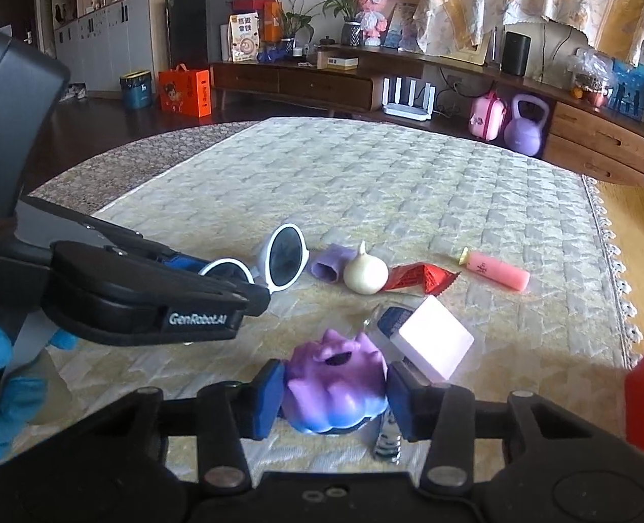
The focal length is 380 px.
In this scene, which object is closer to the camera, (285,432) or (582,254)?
(285,432)

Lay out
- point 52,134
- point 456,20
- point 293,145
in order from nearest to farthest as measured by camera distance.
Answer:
point 293,145, point 456,20, point 52,134

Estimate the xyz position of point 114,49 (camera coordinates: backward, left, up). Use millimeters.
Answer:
(-2655, 1892, 1940)

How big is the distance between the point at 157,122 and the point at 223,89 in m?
0.48

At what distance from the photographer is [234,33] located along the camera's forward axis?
6.540 ft

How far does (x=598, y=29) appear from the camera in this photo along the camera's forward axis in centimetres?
106.3

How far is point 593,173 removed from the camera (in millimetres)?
1235

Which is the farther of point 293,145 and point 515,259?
point 293,145

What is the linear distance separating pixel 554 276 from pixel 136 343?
1.064 ft

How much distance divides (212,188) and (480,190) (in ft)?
1.01

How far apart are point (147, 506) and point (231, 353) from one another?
18.6 cm

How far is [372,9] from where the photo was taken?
1.67 m

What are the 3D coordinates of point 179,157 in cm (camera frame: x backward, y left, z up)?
(-49.5, 20.2, 14.9)

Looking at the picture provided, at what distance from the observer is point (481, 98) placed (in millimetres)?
1447

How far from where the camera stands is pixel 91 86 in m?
3.15

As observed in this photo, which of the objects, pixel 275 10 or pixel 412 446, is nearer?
pixel 412 446

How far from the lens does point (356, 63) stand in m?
1.75

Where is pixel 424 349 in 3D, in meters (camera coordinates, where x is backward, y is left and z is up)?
(-0.208, -0.059, -0.050)

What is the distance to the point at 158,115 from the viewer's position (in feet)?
7.69

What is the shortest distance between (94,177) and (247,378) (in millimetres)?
415

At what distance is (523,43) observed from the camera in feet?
4.43

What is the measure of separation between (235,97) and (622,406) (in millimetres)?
2575

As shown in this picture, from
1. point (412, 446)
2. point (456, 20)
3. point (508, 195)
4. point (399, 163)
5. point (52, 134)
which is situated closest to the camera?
point (412, 446)
